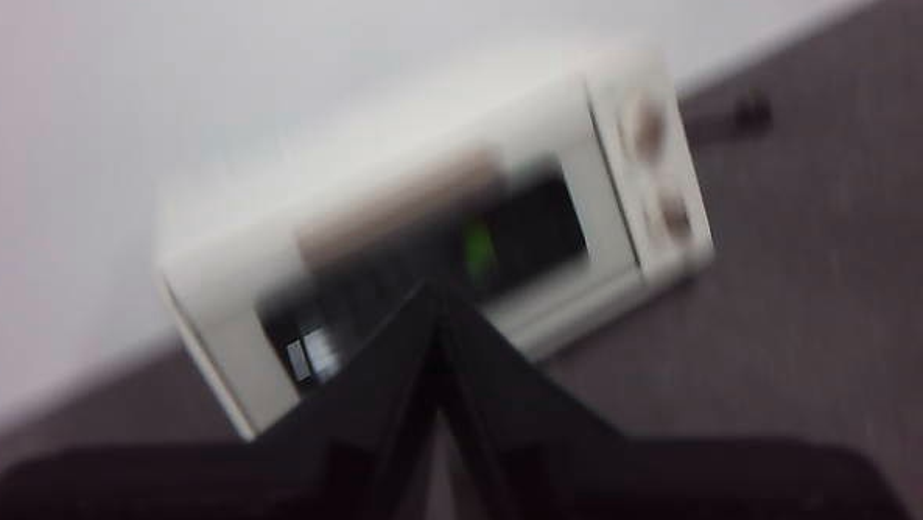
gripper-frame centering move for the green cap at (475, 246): 0.025 m right; 0.150 m down.
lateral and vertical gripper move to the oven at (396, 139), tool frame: 0.029 m left; 0.081 m down.
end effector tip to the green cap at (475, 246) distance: 0.358 m.
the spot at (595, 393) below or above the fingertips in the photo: Below.
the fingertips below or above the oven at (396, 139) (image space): Below.
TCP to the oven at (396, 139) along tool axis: 0.347 m.
